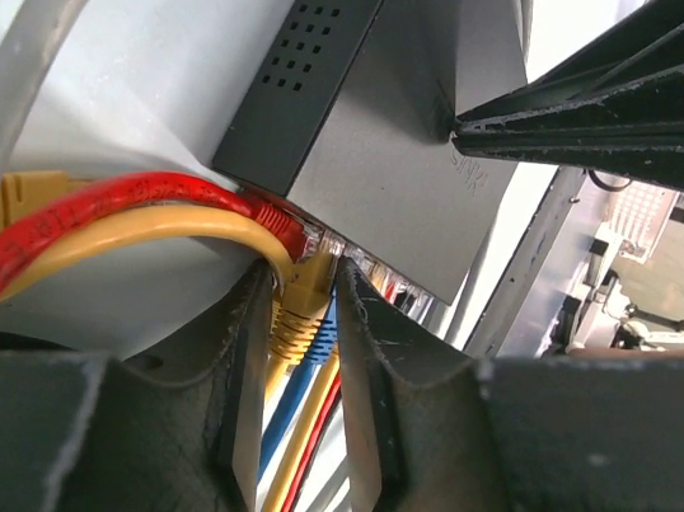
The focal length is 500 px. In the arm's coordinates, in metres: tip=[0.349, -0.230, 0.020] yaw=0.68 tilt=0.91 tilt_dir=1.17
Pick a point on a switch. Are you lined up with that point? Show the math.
Switch: pixel (406, 156)
Going straight down, the gripper lands at: (302, 270)
Offset right in the picture ≈ 0.030 m
Offset up in the picture ≈ 0.031 m
Picture right, in the arm's axes = (cos(yaw), sin(yaw)) = (cos(0.68), sin(0.68)) = (0.778, 0.629)
Picture up, in the arm's axes = (-sin(yaw), cos(yaw)) = (-0.629, 0.778)
Move = offset right * picture right + offset up * picture up = 0.030 * (0.778, 0.629) + 0.031 * (-0.629, 0.778) = (0.004, 0.043) m
Goal = tip + move = (0.349, -0.230) + (0.004, 0.043) = (0.353, -0.187) m
Length of the move = sqrt(0.004^2 + 0.043^2) = 0.043 m
Lined up (within 0.02 m)? 0.043 >= 0.02, so no
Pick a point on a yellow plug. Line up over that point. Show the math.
Yellow plug: pixel (299, 328)
Going straight down, the gripper lands at: (302, 270)
Offset right in the picture ≈ -0.012 m
Offset up in the picture ≈ -0.008 m
Picture right, in the arm's axes = (cos(yaw), sin(yaw)) = (cos(0.68), sin(0.68)) = (0.778, 0.629)
Picture up, in the arm's axes = (-sin(yaw), cos(yaw)) = (-0.629, 0.778)
Move = offset right * picture right + offset up * picture up = -0.012 * (0.778, 0.629) + (-0.008) * (-0.629, 0.778) = (-0.004, -0.014) m
Goal = tip + move = (0.349, -0.230) + (-0.004, -0.014) = (0.345, -0.244) m
Length of the move = sqrt((-0.004)^2 + (-0.014)^2) = 0.015 m
Lined up already (within 0.02 m)? 0.015 < 0.02, so yes
